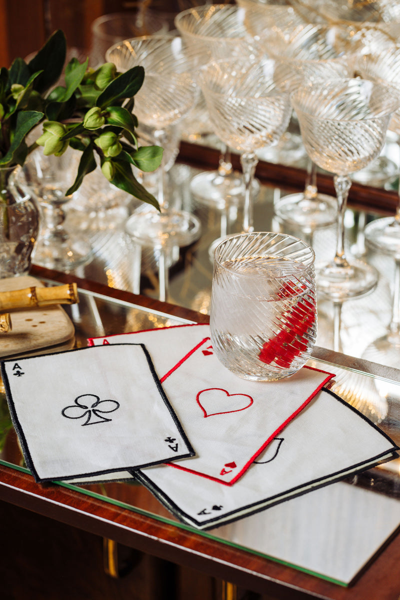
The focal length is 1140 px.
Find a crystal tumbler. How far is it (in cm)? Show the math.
Location: (264, 305)
Endpoints: (262, 380), (264, 233)
Size in pixels = sqrt((264 - 262)^2 + (380 - 233)^2) = 147 px
Actual size ≈ 10.2 cm
Distance from the camera = focal length * actual size / size in pixels = 1140 * 10.2 / 147 = 79.1 cm
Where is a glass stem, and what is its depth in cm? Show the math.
Location: (342, 207)
Endpoints: (339, 266), (342, 175)
Size in pixels = sqrt((342 - 339)^2 + (266 - 175)^2) = 91 px
Actual size ≈ 7.7 cm
Distance from the camera = focal length * actual size / size in pixels = 1140 * 7.7 / 91 = 96.5 cm
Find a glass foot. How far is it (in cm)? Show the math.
Location: (163, 228)
Endpoints: (125, 226), (200, 229)
Size in pixels = sqrt((200 - 125)^2 + (229 - 226)^2) = 75 px
Actual size ≈ 7.1 cm
Distance from the camera = focal length * actual size / size in pixels = 1140 * 7.1 / 75 = 107.9 cm
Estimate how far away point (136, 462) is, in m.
0.74
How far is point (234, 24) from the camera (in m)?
1.23
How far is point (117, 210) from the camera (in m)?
1.11
